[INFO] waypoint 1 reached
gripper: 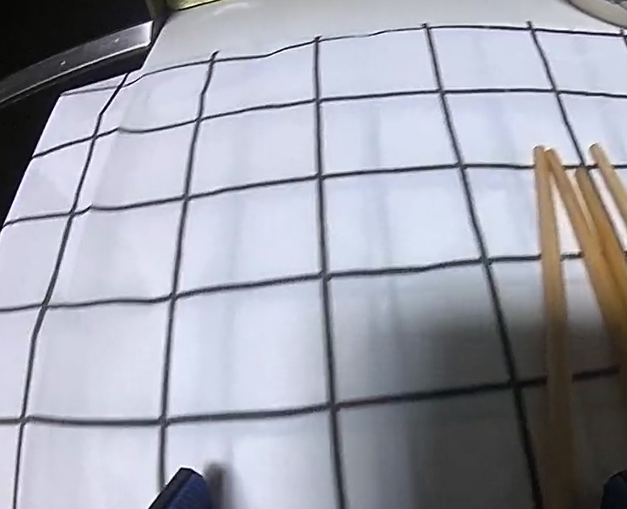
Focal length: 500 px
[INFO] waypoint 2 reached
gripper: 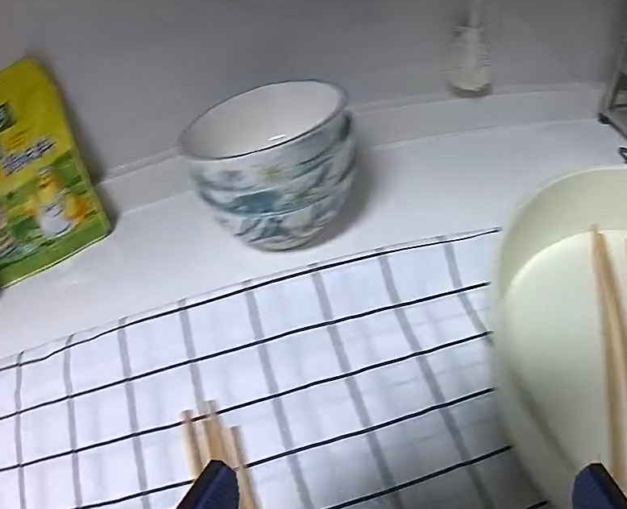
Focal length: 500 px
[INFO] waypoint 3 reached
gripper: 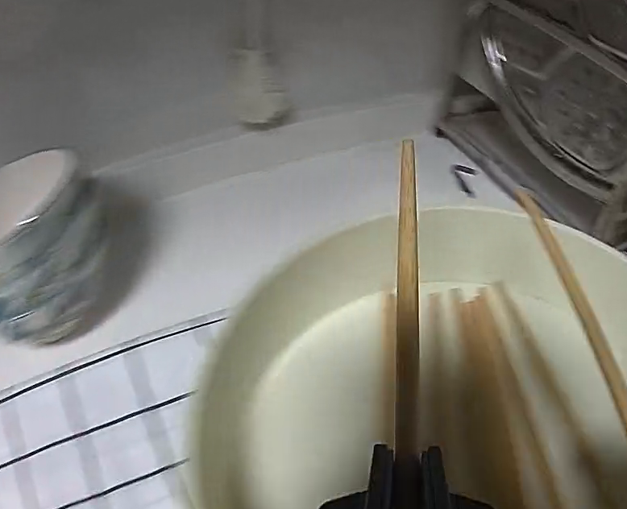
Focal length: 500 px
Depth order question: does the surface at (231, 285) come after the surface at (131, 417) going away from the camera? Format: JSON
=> {"value": true}
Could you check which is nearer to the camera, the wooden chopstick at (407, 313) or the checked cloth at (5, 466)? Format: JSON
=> {"value": "wooden chopstick"}
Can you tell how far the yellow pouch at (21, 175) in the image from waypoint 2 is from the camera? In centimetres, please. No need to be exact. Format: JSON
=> {"value_cm": 37}
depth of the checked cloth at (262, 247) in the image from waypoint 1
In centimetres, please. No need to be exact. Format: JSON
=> {"value_cm": 15}
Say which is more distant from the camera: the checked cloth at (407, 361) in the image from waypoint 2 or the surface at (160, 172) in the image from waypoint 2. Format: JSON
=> {"value": "surface at (160, 172) in the image from waypoint 2"}
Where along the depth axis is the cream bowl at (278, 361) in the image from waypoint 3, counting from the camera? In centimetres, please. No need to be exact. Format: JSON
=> {"value_cm": 27}
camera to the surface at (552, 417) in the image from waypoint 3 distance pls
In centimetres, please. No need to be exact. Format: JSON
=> {"value_cm": 24}
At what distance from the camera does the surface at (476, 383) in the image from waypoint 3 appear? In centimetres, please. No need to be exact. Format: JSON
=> {"value_cm": 26}
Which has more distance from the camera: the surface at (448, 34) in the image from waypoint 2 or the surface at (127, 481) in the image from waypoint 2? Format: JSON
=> {"value": "surface at (448, 34) in the image from waypoint 2"}
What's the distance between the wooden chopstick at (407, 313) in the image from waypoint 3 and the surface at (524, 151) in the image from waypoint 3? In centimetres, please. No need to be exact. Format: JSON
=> {"value_cm": 36}
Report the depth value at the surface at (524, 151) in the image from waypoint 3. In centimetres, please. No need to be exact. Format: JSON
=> {"value_cm": 44}
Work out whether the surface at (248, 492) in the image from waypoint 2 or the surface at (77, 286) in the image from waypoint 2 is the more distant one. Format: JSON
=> {"value": "surface at (77, 286) in the image from waypoint 2"}
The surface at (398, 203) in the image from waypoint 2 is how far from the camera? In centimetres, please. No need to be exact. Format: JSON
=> {"value_cm": 41}
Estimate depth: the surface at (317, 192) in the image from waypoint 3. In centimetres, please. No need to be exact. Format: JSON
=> {"value_cm": 42}
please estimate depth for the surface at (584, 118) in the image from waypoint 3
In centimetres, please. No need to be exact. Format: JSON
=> {"value_cm": 33}
